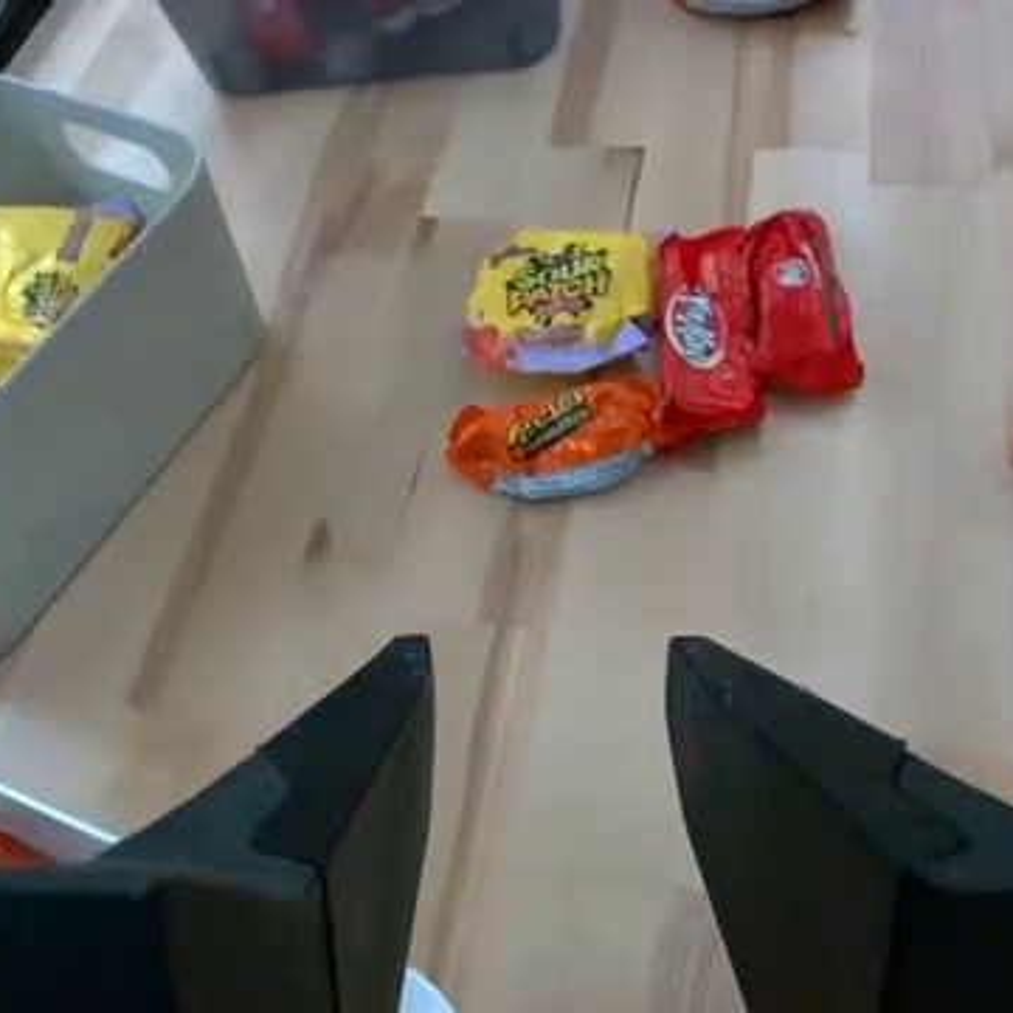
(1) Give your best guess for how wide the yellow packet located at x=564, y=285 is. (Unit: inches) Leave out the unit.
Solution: 2.6
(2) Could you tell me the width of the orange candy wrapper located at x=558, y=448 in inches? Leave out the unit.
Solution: 1.3
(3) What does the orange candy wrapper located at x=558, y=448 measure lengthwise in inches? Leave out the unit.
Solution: 2.6
